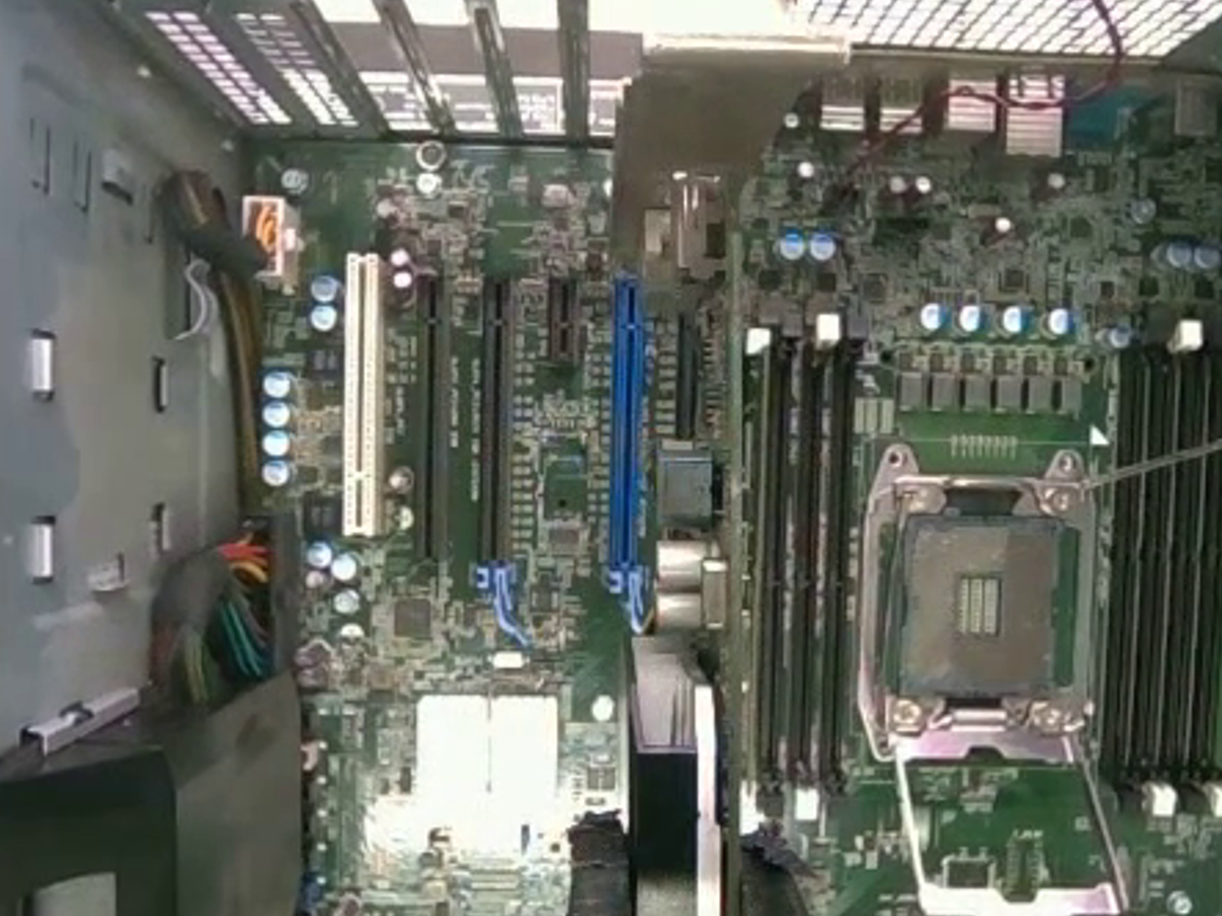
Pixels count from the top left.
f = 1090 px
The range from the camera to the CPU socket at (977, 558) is 14 inches.
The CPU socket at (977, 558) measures 3 inches across.
